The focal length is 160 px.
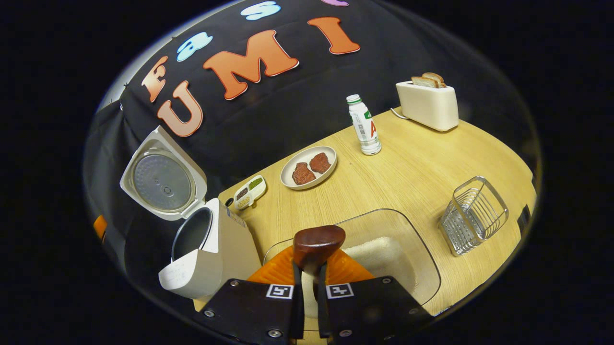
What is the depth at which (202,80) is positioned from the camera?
444mm

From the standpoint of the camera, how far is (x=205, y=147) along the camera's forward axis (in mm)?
702

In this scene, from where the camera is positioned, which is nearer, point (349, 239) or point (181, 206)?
point (349, 239)

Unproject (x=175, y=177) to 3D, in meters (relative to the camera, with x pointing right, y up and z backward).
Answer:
(-0.330, -0.004, -0.277)

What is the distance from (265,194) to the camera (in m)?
0.547

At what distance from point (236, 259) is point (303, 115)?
2.159ft

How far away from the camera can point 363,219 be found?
28.8 cm

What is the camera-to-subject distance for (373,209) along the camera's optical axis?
0.295m

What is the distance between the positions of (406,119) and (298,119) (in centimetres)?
47.3

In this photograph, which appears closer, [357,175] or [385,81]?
[357,175]

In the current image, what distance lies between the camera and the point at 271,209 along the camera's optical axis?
46.1cm

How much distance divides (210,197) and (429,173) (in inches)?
48.82

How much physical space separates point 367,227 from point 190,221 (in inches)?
16.95

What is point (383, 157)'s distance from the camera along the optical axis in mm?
398

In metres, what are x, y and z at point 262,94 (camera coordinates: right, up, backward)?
(-0.196, 0.403, -0.559)

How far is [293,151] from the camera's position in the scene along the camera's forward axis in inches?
30.66

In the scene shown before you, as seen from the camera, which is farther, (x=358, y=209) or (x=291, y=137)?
(x=291, y=137)

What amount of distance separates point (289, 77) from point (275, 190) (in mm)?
530

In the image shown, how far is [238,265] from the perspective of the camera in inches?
7.86

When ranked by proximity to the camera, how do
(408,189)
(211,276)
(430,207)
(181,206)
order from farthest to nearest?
(181,206) > (408,189) > (430,207) > (211,276)

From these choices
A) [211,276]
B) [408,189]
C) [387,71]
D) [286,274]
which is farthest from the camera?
[387,71]

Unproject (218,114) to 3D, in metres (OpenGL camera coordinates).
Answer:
(-0.424, 0.332, -0.590)

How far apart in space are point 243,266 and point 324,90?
73.0 cm
